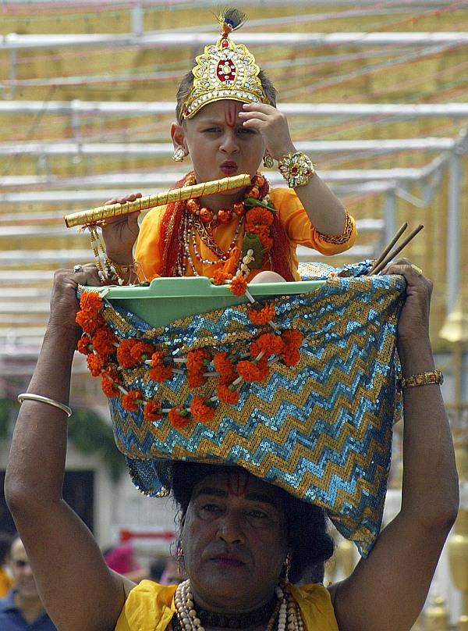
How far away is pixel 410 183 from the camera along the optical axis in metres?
22.1

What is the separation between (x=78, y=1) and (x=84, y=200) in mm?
7136

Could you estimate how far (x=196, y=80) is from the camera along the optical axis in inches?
266

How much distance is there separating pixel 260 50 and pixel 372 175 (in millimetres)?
1789

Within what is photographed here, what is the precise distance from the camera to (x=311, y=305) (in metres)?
5.70

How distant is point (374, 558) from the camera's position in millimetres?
5910

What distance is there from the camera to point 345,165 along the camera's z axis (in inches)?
888

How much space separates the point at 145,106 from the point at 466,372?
2810mm

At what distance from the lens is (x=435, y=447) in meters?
5.87

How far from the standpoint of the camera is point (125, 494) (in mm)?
41875

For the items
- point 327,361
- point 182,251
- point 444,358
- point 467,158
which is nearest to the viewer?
point 327,361

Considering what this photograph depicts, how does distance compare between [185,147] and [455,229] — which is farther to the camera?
[455,229]

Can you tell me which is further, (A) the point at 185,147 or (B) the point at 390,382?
(A) the point at 185,147

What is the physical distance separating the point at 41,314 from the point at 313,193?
1047 inches

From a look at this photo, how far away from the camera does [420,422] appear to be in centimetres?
589

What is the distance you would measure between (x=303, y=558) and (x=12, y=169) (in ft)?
50.8

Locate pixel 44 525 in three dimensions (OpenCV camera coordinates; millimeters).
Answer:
(-424, 472, 5871)

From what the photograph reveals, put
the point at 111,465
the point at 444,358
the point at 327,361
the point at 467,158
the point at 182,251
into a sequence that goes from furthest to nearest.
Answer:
the point at 111,465, the point at 467,158, the point at 444,358, the point at 182,251, the point at 327,361

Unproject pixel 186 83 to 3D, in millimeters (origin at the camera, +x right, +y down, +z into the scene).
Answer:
(-124, -609, 6895)

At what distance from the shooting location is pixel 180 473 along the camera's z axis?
6.52 meters

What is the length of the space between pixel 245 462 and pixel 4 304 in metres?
26.5

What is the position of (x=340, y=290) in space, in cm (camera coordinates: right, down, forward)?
(23, -5, 570)
